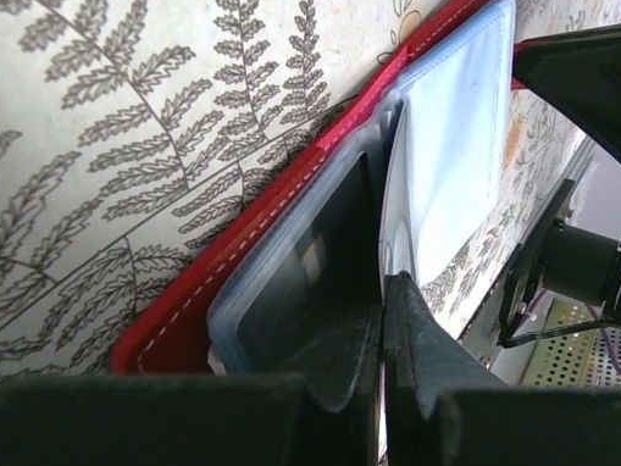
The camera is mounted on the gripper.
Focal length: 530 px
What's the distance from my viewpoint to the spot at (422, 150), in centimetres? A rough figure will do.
Close to 16 cm.
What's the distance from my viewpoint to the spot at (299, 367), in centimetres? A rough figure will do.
Close to 8 cm.
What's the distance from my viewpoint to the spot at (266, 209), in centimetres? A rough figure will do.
Close to 11 cm.
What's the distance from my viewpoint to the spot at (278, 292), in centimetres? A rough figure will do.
Close to 11 cm.
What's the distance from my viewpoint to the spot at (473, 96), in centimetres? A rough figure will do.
Close to 16 cm.
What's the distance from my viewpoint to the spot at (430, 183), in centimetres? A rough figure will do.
Close to 17 cm.
